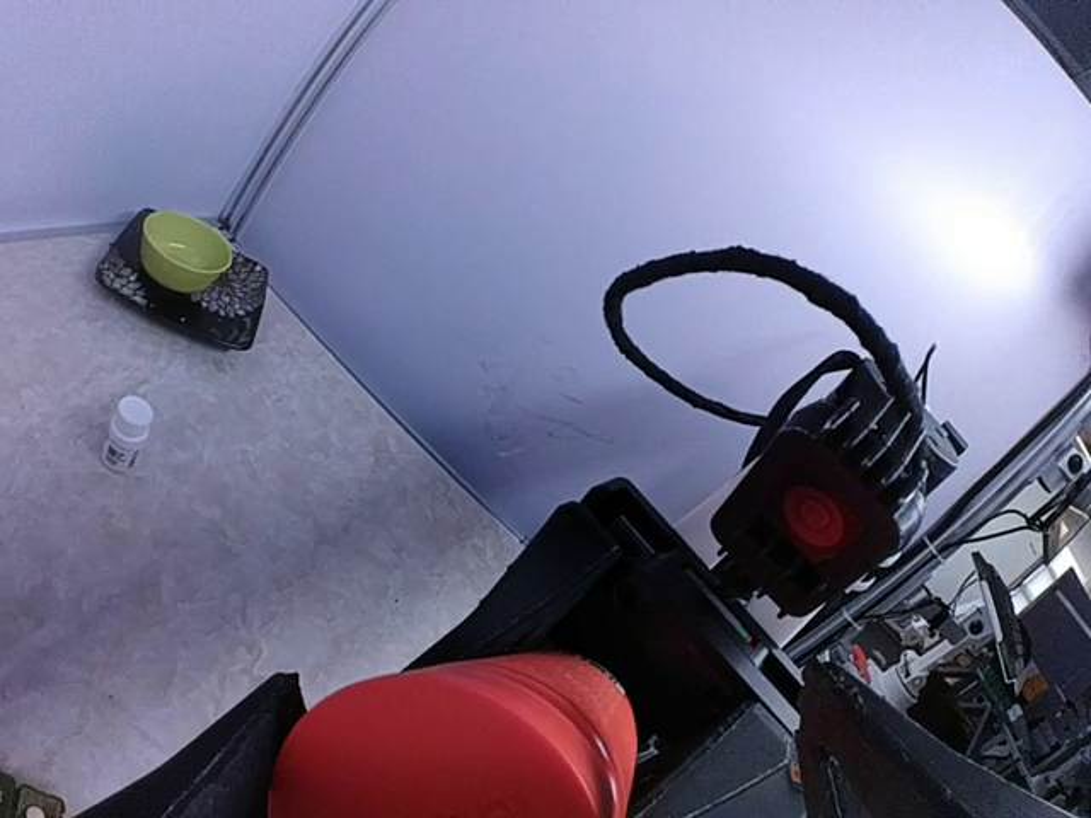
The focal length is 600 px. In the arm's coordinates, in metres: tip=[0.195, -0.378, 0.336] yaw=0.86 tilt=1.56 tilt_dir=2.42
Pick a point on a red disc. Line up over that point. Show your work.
Red disc: pixel (812, 512)
Where the gripper would land: (555, 707)
Gap right in the picture ≈ 0.031 m
Gap up in the picture ≈ 0.032 m
Picture right, in the arm's axes = (cos(yaw), sin(yaw)) = (cos(0.86), sin(0.86)) = (0.652, 0.758)
Picture up, in the arm's axes = (-sin(yaw), cos(yaw)) = (-0.758, 0.652)
Move = gap right * picture right + gap up * picture up = 0.031 * (0.652, 0.758) + 0.032 * (-0.758, 0.652) = (-0.004, 0.044) m
Goal = tip + move = (0.195, -0.378) + (-0.004, 0.044) = (0.191, -0.334) m
Length of the move = sqrt((-0.004)^2 + 0.044^2) = 0.044 m
Lined up to begin with (within 0.02 m)? 0.044 >= 0.02, so no
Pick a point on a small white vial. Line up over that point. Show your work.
Small white vial: pixel (130, 425)
Where the gripper would land: (555, 707)
Gap right in the picture ≈ -0.181 m
Gap up in the picture ≈ 0.268 m
Picture right, in the arm's axes = (cos(yaw), sin(yaw)) = (cos(0.86), sin(0.86)) = (0.652, 0.758)
Picture up, in the arm's axes = (-sin(yaw), cos(yaw)) = (-0.758, 0.652)
Move = gap right * picture right + gap up * picture up = -0.181 * (0.652, 0.758) + 0.268 * (-0.758, 0.652) = (-0.321, 0.038) m
Goal = tip + move = (0.195, -0.378) + (-0.321, 0.038) = (-0.126, -0.340) m
Length of the move = sqrt((-0.321)^2 + 0.038^2) = 0.323 m
Lined up to begin with (within 0.02 m)? 0.323 >= 0.02, so no
